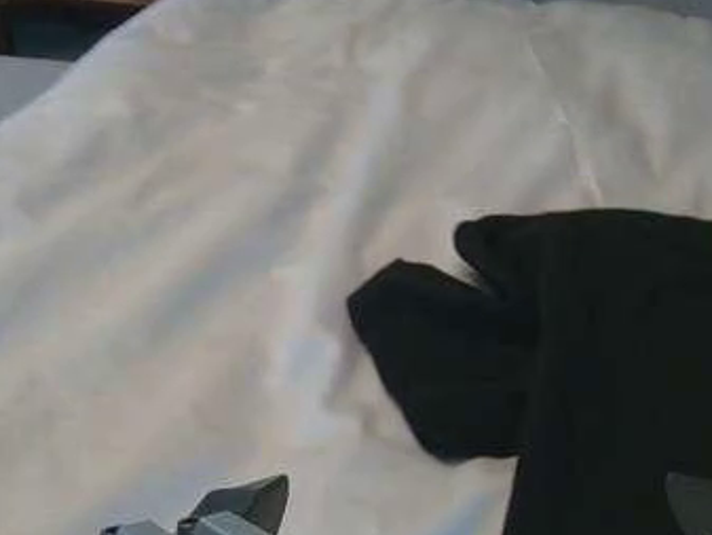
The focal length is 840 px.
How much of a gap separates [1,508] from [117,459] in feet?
0.161

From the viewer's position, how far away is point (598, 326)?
0.446 metres

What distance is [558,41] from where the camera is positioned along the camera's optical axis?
1.094 m

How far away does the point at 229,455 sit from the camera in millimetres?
366

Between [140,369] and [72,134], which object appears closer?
[140,369]

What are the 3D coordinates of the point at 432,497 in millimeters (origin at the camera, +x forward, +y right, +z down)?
(344, 32, 96)

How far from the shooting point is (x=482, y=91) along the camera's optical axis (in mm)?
843

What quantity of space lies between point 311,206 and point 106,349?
207 mm

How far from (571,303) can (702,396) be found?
86 mm

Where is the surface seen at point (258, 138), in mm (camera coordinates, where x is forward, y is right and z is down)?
(692, -77, -104)

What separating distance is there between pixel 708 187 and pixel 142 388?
1.679ft

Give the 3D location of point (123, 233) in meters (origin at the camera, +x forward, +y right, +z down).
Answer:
(0.525, -0.141, -0.020)

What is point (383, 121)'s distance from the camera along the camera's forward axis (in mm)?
754

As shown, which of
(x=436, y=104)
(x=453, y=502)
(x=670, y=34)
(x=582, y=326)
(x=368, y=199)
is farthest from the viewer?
(x=670, y=34)

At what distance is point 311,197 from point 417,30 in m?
0.529

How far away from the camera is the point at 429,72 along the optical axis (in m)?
0.891

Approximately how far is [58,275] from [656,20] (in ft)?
3.702

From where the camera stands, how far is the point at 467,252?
0.502 meters

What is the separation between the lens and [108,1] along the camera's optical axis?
1.468m

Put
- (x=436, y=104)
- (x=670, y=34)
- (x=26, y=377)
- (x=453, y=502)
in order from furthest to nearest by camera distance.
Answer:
(x=670, y=34) → (x=436, y=104) → (x=26, y=377) → (x=453, y=502)

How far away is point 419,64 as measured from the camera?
0.920 meters

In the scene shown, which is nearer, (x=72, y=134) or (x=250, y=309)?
(x=250, y=309)

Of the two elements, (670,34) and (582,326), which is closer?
(582,326)
